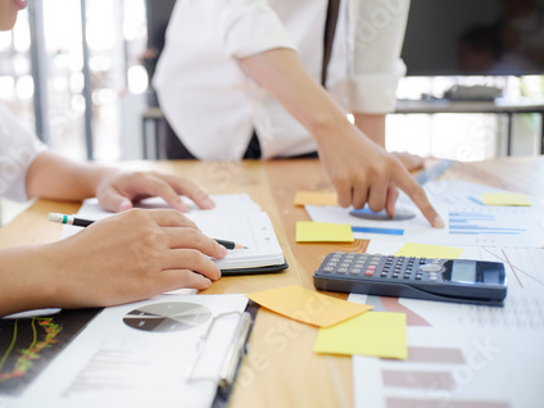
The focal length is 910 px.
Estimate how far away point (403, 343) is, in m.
0.59
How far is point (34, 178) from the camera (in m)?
1.06
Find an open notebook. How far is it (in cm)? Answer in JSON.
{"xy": [221, 225], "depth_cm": 84.5}
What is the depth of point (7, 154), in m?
1.07
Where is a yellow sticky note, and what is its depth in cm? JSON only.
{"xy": [308, 306], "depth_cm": 65.5}
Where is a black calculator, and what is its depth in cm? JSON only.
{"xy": [413, 277], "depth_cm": 66.8}
